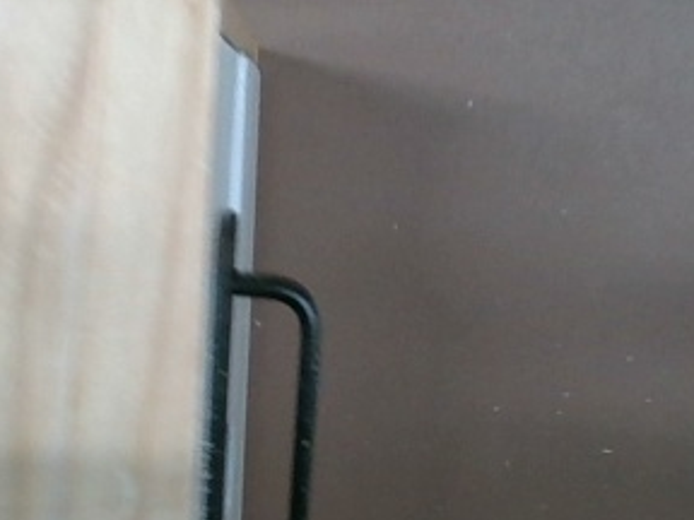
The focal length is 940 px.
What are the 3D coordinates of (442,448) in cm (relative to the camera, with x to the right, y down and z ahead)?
(4.9, 9.8, 48.4)

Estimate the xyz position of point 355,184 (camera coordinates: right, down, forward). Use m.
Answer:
(0.004, -0.037, 0.465)

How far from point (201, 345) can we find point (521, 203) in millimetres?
253

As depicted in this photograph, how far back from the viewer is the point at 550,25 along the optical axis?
1.505 ft

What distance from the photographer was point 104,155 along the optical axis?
0.812 ft

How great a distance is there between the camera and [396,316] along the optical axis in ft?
1.55

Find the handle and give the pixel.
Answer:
(307,487)

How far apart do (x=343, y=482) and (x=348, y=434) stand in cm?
2.6

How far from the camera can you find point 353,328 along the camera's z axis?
0.47 m

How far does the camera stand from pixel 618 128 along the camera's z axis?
466mm

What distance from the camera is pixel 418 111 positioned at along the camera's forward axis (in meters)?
0.46

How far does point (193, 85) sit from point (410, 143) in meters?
0.23

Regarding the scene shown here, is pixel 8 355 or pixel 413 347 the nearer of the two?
pixel 8 355

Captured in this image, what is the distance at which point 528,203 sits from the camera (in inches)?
18.47

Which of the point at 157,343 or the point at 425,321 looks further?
the point at 425,321

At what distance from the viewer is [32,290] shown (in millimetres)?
251

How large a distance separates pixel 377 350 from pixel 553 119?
14.5 cm
